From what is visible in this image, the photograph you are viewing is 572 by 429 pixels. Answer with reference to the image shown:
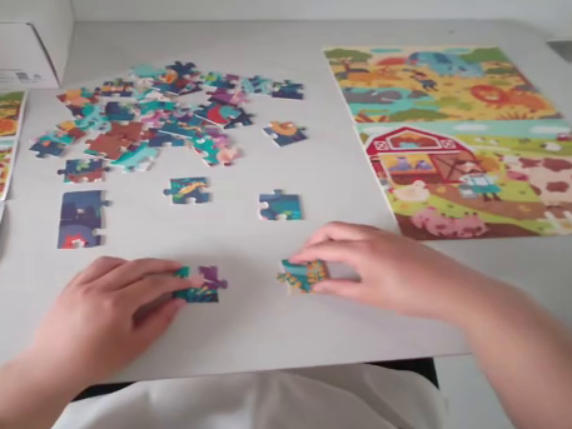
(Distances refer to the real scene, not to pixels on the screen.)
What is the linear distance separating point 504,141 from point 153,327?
1.825 feet

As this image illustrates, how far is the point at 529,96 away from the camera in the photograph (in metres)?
0.676

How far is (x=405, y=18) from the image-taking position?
0.769 metres

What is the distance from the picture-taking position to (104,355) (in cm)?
29.2

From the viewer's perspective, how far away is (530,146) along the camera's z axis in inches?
23.92

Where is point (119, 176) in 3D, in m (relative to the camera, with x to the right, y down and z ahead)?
(-0.203, -0.060, 0.444)

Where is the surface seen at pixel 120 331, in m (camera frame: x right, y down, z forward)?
(-0.133, 0.123, 0.304)

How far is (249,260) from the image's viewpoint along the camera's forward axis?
1.372 ft

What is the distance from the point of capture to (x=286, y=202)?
18.53 inches

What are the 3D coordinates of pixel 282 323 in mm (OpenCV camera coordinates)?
(-8, 136, 391)

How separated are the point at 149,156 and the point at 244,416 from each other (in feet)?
1.220

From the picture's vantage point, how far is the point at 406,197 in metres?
0.510

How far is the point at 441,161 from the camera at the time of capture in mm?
555

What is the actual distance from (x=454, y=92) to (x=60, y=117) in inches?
23.13

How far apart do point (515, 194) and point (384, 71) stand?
0.313 metres

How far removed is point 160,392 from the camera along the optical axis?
0.426 m

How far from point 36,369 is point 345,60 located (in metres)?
0.674
